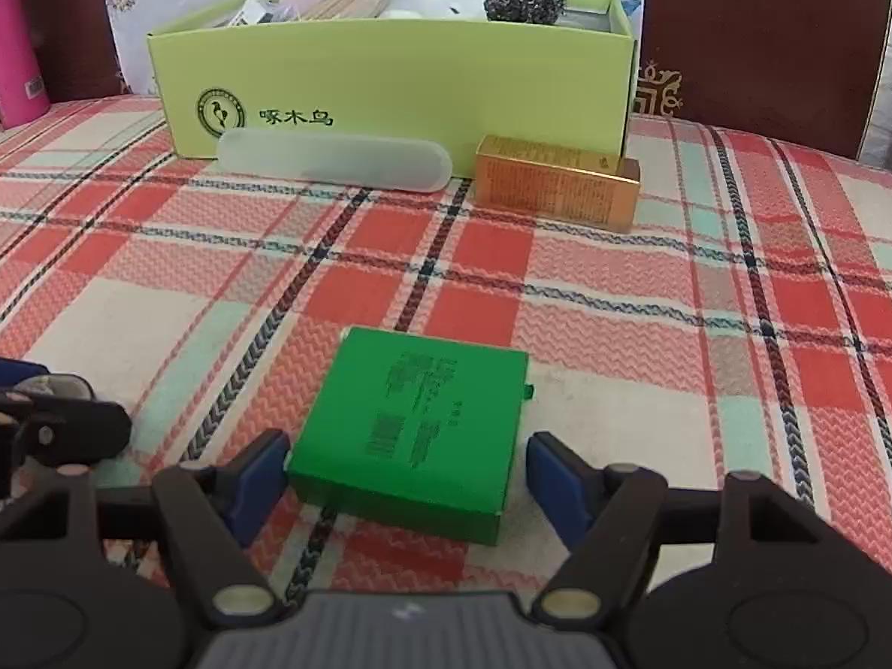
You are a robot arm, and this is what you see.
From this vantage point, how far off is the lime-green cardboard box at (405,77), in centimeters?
around 26.8 cm
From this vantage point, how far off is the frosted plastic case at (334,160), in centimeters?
around 29.6 cm
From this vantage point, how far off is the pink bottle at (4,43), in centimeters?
around 43.6 cm
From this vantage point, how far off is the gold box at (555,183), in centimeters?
around 25.7 cm
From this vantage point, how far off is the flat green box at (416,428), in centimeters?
around 14.5 cm
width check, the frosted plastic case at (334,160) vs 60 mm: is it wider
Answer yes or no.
no
